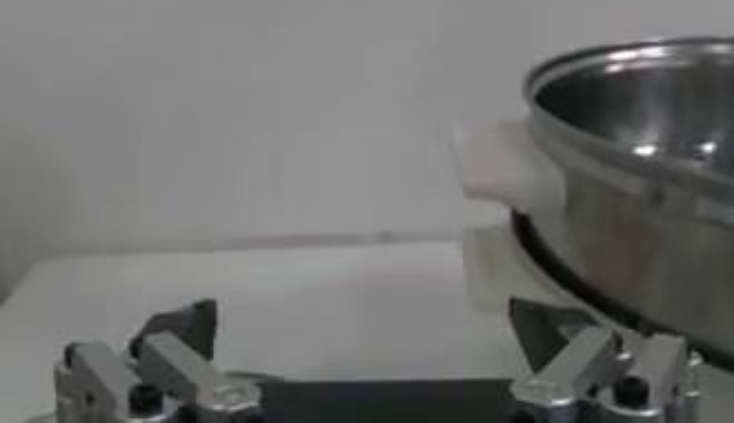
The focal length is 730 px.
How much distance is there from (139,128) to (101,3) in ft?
0.38

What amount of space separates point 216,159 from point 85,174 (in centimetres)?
12.6

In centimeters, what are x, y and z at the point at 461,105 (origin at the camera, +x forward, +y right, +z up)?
(67.3, 8.6, 9.8)

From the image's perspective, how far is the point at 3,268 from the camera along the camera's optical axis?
711mm

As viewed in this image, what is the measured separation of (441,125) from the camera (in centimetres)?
68.0

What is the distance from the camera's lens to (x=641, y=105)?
1.574 ft

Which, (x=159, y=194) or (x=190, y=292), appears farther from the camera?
(x=159, y=194)

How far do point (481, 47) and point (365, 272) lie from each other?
0.23 meters

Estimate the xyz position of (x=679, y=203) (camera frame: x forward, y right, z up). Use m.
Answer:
(0.273, 0.114, 0.003)

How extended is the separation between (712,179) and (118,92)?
52.7 cm

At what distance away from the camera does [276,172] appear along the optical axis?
689 mm

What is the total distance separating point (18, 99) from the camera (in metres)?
0.64

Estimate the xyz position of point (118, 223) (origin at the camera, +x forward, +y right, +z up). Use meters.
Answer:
(0.700, -0.241, -0.011)

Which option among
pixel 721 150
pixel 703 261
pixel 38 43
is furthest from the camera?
pixel 38 43

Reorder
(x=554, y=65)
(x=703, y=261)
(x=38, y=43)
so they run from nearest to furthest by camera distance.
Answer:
(x=703, y=261), (x=554, y=65), (x=38, y=43)

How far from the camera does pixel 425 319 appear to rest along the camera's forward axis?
1.941 ft

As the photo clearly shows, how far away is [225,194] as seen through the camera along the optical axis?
0.69 metres

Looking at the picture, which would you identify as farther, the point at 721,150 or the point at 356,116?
the point at 356,116

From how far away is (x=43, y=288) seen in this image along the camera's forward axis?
63.9 cm

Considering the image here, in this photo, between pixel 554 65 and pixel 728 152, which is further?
pixel 728 152

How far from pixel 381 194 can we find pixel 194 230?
0.18 m

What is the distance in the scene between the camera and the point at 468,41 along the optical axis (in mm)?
647

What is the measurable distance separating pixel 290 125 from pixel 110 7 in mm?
191
